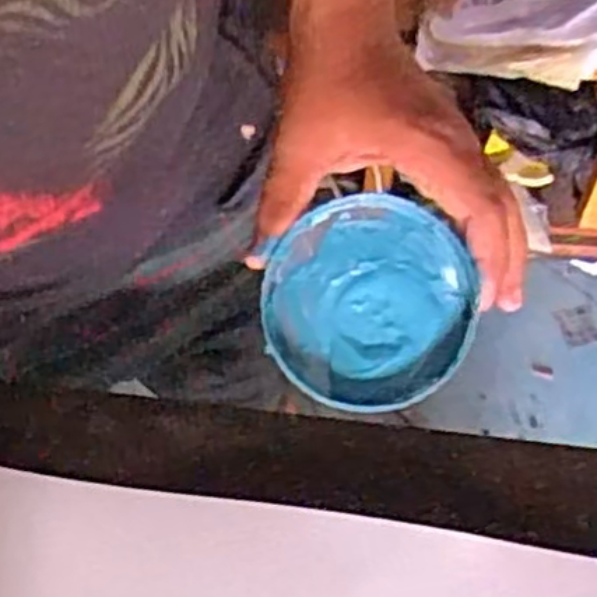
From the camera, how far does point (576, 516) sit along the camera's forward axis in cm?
52.1

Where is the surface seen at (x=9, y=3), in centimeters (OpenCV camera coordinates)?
(-9.7, -9.8, 32.4)

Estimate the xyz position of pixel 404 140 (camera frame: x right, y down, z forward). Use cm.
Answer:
(4.3, -6.4, 40.4)

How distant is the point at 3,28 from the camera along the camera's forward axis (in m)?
0.329

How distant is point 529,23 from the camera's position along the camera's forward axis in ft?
4.206

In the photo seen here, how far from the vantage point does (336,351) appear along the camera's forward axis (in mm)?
417

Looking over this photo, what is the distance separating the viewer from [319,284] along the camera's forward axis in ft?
1.380

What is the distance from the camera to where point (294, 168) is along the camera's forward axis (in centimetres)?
41.5

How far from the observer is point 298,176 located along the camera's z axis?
414 mm

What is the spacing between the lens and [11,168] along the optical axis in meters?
0.374

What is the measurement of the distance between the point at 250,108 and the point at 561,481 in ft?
0.915

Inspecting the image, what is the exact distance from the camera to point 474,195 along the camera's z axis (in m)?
0.392

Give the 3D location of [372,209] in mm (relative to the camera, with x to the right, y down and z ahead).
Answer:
(32, -38, 423)
